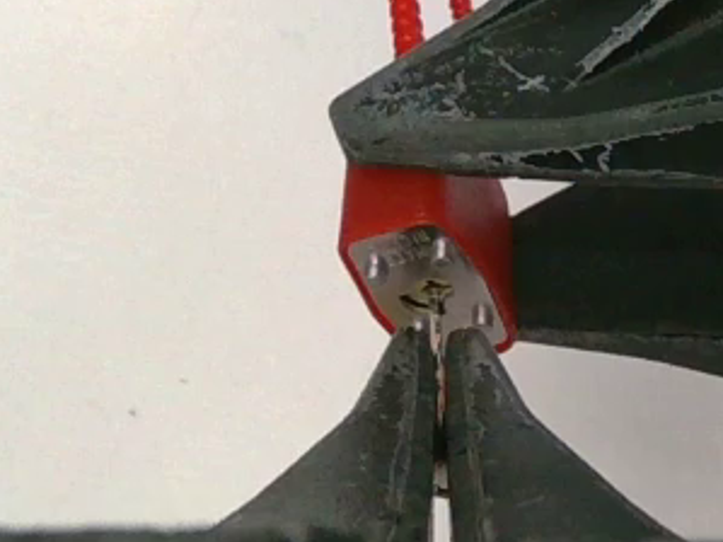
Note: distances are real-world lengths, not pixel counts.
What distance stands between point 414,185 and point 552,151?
0.074 feet

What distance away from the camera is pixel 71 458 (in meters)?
0.371

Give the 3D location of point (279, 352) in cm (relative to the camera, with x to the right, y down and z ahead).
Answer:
(-3.2, 3.2, 42.1)

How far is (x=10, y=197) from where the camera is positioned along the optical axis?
0.363 metres

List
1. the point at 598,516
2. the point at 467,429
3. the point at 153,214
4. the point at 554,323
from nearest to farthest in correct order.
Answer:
the point at 598,516 → the point at 467,429 → the point at 554,323 → the point at 153,214

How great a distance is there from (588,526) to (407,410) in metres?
0.033

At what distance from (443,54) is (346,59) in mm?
308

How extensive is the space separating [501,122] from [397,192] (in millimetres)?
20

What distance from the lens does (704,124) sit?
117 millimetres

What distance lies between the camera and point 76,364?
37.4 centimetres

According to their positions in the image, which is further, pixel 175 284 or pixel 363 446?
pixel 175 284

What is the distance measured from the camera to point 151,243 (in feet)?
1.286

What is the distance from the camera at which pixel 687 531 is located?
0.568 meters

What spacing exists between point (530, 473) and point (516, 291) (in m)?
0.078

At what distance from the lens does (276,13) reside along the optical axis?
1.408 feet

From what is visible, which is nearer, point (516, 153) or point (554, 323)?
point (516, 153)

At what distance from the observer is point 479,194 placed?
0.155 m

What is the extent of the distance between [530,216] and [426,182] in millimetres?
37

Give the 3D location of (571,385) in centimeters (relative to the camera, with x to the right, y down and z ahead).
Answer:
(10.6, 5.7, 51.9)

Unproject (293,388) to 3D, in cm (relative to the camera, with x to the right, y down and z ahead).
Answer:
(-2.6, 4.7, 42.4)

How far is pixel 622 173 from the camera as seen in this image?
127 mm

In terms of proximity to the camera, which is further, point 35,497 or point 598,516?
point 35,497

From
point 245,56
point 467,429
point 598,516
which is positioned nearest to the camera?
point 598,516
